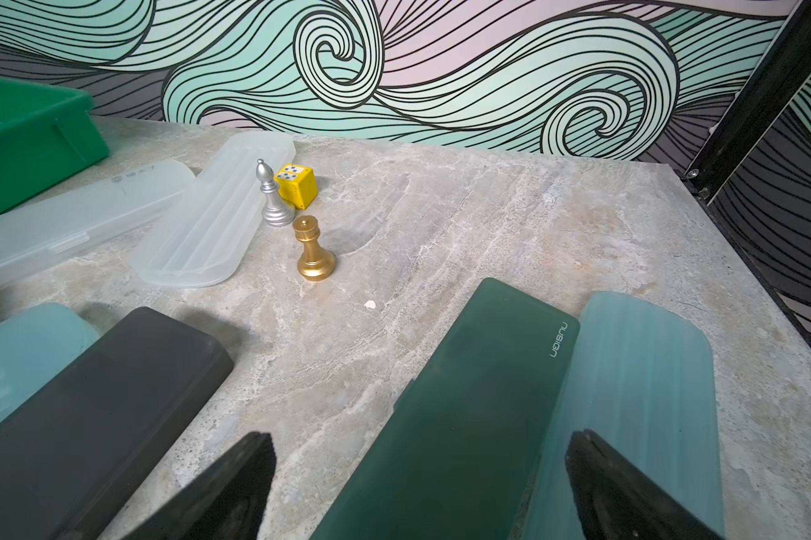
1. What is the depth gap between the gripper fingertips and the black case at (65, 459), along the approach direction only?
About 3.0 cm
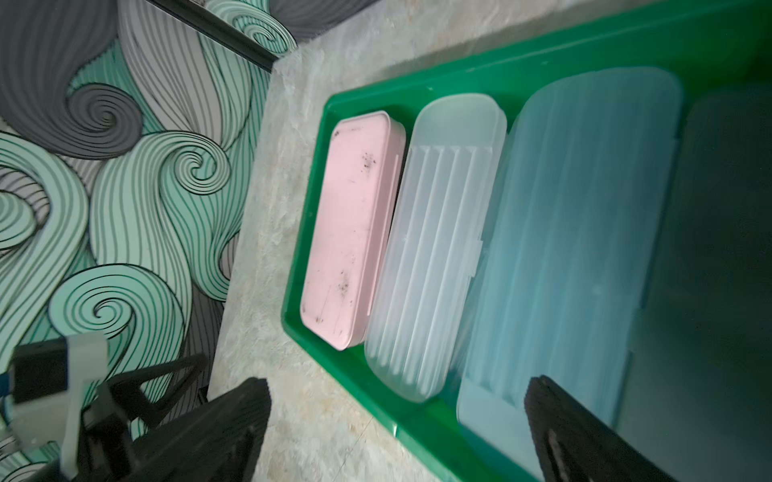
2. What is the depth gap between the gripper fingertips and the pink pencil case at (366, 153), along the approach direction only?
About 19.5 cm
